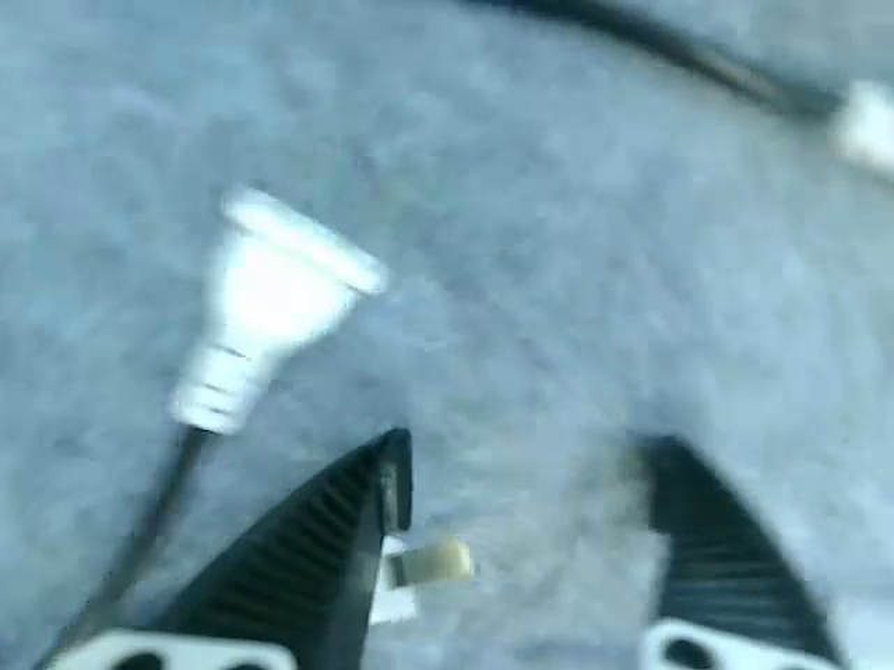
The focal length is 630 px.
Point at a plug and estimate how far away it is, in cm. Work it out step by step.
Position in the image: (863, 117)
Edges: (861, 81), (861, 165)
Size in the image = 165 - 81 = 84 px
Physical size ≈ 1.4 cm
Depth = focal length * physical size / size in the image = 630 * 1.4 / 84 = 10.5 cm
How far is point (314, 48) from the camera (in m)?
0.097
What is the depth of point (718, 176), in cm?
11.1
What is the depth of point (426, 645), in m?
0.139
